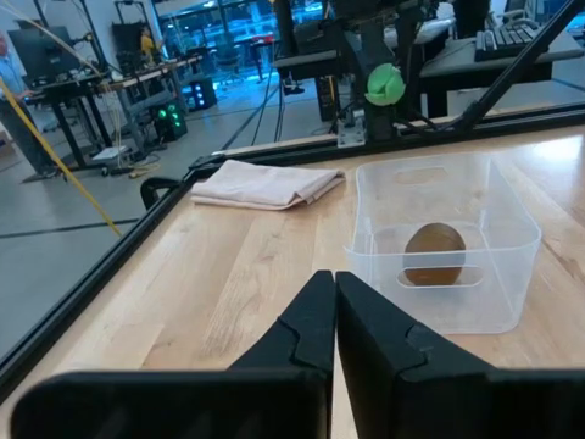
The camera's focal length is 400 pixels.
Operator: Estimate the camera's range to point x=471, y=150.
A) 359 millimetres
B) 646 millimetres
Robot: B)
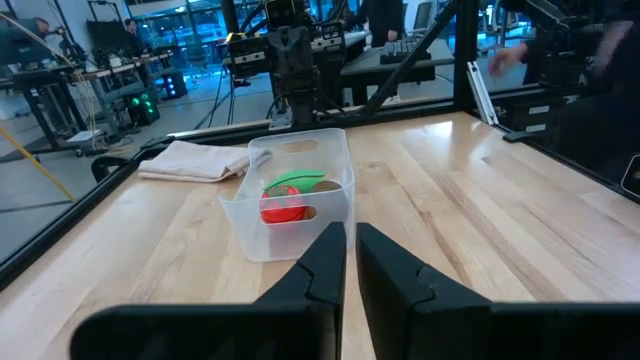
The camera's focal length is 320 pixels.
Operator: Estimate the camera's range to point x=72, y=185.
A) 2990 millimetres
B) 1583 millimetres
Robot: A)
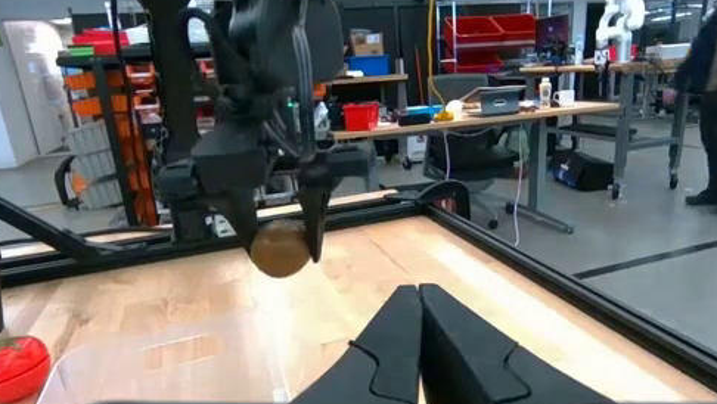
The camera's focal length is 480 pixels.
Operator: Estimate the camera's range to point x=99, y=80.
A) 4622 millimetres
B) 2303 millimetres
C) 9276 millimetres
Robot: B)
